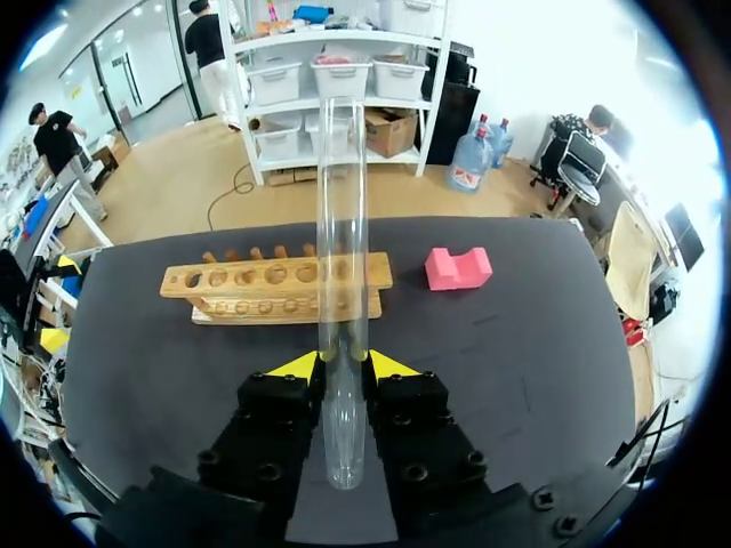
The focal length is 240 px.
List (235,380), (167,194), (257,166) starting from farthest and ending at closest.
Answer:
(167,194) > (257,166) > (235,380)

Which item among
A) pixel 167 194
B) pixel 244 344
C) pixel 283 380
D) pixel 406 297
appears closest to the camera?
pixel 283 380

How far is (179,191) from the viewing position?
5.290ft

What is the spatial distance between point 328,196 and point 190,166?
246.7cm

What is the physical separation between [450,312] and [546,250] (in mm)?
272

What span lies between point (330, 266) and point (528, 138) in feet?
8.95

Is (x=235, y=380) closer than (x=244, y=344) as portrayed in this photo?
Yes

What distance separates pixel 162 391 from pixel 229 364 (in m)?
0.12

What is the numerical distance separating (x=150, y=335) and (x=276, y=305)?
21.1cm

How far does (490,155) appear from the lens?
127.0 cm

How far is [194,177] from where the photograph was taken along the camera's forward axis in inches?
66.62

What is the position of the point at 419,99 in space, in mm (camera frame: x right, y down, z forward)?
(409, -981, 1140)

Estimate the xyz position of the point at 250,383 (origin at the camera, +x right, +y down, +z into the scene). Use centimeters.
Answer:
(-3.6, 4.3, 7.4)

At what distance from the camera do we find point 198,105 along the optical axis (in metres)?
2.27

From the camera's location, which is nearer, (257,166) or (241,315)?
(241,315)

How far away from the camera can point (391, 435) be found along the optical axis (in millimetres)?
57

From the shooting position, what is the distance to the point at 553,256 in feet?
1.13

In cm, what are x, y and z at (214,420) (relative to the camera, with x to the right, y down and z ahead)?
(-15.7, 17.9, 20.2)

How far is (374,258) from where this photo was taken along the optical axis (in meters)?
0.22

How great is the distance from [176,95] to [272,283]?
380.1 centimetres

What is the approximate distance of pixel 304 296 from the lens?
10.91 inches

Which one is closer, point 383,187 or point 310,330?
point 310,330

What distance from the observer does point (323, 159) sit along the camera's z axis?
0.333 ft
